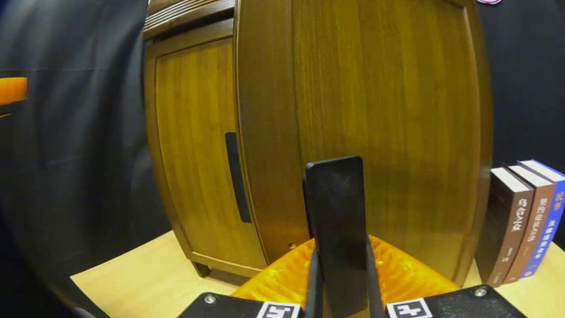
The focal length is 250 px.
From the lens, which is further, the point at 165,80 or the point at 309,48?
the point at 165,80

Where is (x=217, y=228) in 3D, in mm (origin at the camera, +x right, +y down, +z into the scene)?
(-134, 158, 471)

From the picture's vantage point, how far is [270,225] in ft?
0.518

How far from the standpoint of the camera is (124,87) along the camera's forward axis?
1043 millimetres

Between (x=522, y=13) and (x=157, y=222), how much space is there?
1.932 meters

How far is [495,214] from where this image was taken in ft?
1.146

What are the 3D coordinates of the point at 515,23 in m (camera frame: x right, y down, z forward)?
(0.795, -0.515, 0.443)

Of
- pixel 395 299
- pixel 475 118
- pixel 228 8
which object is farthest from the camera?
pixel 228 8

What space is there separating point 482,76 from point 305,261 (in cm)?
30.6

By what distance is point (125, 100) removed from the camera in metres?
1.058

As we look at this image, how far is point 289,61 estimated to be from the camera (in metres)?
0.147

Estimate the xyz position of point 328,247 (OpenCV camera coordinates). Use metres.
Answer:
(0.024, 0.058, 0.133)

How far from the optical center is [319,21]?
0.485 ft

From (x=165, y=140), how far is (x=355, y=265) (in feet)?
1.459

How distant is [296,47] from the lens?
0.484 ft

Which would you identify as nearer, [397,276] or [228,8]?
[397,276]

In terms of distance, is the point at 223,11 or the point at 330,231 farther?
the point at 223,11

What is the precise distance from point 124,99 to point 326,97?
1261 mm

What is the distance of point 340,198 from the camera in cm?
13.4

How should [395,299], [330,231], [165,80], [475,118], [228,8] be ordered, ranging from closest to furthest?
[395,299], [330,231], [475,118], [228,8], [165,80]

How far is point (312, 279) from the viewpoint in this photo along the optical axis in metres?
0.109

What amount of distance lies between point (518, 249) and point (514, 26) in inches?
32.90
